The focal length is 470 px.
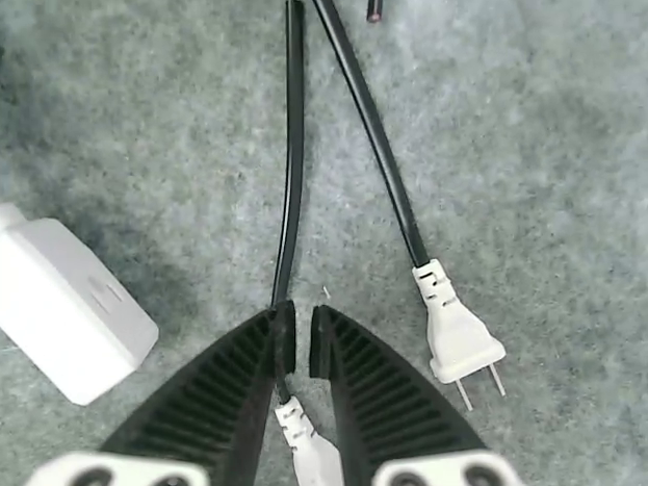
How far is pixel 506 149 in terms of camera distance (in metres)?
0.158

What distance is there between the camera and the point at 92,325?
12.6 cm

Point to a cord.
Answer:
(293, 149)

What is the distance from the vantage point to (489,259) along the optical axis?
165mm

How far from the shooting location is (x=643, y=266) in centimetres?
17.3

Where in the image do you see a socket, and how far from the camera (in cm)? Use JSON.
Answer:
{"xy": [67, 305], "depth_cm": 12.4}

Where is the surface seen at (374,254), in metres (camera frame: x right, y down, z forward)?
(0.017, 0.004, 0.160)

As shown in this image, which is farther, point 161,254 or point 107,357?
point 161,254

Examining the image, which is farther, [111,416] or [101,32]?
[111,416]

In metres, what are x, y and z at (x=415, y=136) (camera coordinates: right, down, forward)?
(0.030, -0.035, 0.154)

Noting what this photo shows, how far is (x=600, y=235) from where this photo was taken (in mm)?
168

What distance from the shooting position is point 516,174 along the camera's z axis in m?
0.160

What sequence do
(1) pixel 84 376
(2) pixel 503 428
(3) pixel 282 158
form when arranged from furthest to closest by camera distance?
(2) pixel 503 428, (3) pixel 282 158, (1) pixel 84 376

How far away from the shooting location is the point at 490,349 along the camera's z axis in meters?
0.157

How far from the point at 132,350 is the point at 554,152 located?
147 millimetres

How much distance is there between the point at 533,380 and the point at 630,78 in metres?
0.111

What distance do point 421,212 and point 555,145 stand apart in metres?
0.051

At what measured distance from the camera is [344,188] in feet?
0.507

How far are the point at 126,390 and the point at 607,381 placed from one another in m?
0.175
